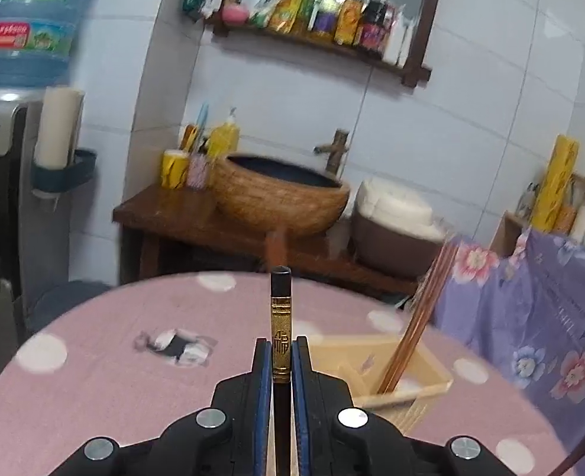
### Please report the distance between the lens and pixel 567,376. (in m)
0.701 m

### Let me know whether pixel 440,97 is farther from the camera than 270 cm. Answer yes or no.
no

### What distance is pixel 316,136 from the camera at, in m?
1.217 m

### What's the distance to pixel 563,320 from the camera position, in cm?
82.4 cm

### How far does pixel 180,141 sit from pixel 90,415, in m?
1.051 m

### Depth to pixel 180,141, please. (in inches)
47.1 in

